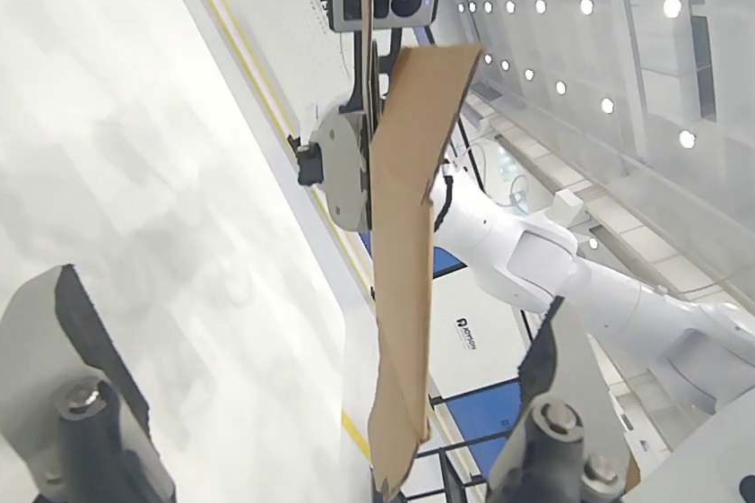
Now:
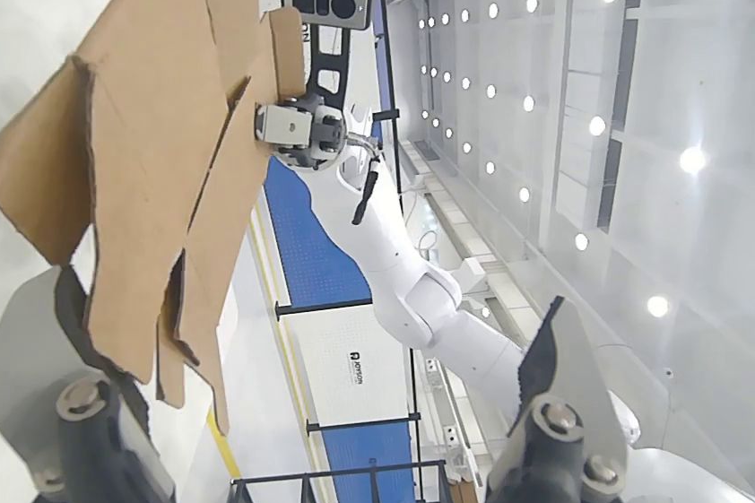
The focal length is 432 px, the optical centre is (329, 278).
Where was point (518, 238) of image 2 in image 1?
[612, 154]
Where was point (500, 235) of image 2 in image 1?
[590, 156]
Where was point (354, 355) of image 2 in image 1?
[461, 322]
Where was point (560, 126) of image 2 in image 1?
[630, 20]
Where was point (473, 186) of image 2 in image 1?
[547, 112]
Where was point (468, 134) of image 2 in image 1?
[527, 60]
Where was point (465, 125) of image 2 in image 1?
[521, 50]
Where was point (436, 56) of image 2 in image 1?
out of view
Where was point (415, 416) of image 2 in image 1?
hidden
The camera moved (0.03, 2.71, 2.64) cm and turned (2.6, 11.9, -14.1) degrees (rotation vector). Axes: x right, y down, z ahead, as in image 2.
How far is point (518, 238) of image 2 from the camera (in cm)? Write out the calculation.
In image 1: (612, 154)
Lens distortion: too large to triangulate
Estimated depth ≈ 614.3 cm
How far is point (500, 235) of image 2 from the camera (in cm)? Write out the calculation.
In image 1: (590, 156)
Lens distortion: small
Corrected for the turn = (590, 156) rotated by (-2.6, -11.9, 14.1) degrees = (495, 237)
Disparity in x = 495 - 500 = -5 px, too small to triangulate
Estimated depth ≈ 647.6 cm
